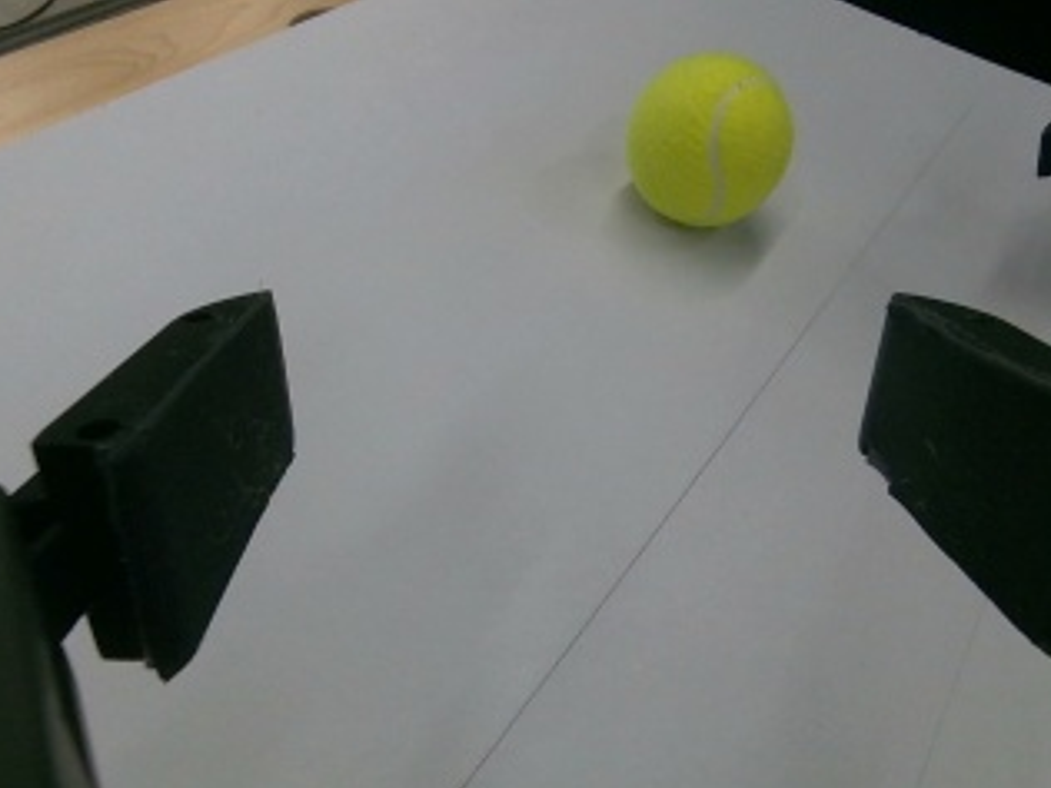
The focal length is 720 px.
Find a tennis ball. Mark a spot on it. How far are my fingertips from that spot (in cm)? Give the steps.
Where the fingertips would meet: pixel (563, 364), depth ≈ 10.8 cm
Tennis ball: pixel (710, 134), depth ≈ 26.6 cm
Forward = object depth - fingertip depth = 26.6 - 10.8 = 15.8 cm
Right of the fingertips ≈ 6.1 cm
Down from the fingertips ≈ -9.2 cm
Distance = √(forward² + right² + down²) = √(15.8² + 6.1² + (-9.2)²) = 19.3 cm
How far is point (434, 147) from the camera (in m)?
0.324
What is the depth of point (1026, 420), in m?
0.073
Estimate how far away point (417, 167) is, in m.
0.314
